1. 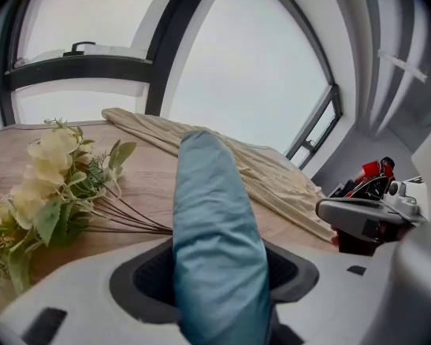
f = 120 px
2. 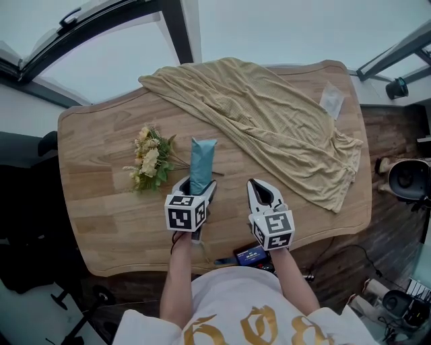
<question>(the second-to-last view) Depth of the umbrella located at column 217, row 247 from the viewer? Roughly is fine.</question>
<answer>Around 7 cm.</answer>
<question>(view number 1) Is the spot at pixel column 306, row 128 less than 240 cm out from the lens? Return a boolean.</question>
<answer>True</answer>
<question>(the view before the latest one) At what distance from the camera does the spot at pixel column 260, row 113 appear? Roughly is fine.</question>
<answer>Around 92 cm.</answer>
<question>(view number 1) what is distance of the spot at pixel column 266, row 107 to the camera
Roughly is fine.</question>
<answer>Around 91 cm.</answer>
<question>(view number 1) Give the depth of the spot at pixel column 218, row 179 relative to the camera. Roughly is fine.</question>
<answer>Around 10 cm.</answer>
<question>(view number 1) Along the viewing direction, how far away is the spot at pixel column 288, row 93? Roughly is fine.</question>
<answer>Around 88 cm.</answer>
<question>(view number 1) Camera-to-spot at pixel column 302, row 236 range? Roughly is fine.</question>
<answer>Around 20 cm.</answer>
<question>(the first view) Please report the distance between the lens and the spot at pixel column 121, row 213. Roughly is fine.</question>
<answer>Around 11 cm.</answer>
